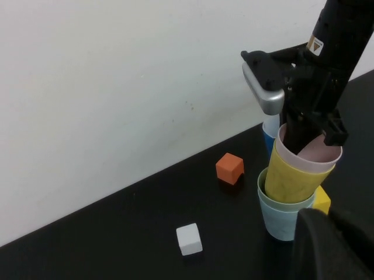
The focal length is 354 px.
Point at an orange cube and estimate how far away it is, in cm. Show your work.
Position in the image: (230, 168)
Endpoints: (217, 162), (242, 174)
Apparent span = √((242 - 217)² + (174 - 162)²) = 28 px
Actual span ≈ 5.3 cm
Depth = focal length · actual span / apparent span = 354 · 5.3 / 28 = 67.0 cm
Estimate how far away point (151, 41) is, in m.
0.56
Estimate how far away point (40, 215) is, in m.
0.64
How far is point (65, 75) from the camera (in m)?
0.53
